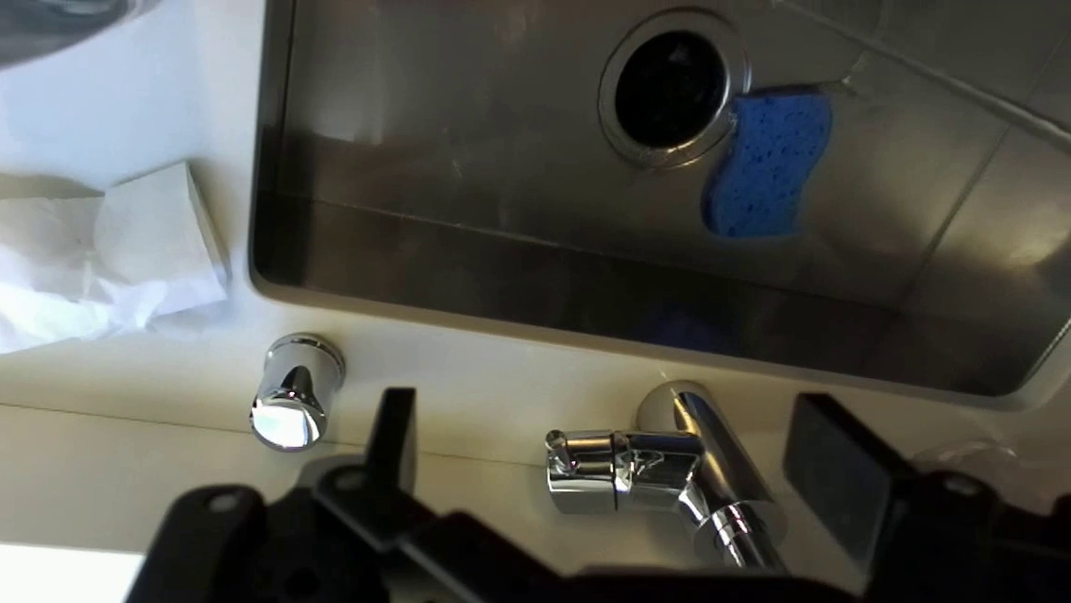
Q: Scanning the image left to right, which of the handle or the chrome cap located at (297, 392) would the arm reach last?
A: the handle
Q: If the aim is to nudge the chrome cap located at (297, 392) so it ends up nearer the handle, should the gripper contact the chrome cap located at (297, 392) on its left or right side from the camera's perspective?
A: left
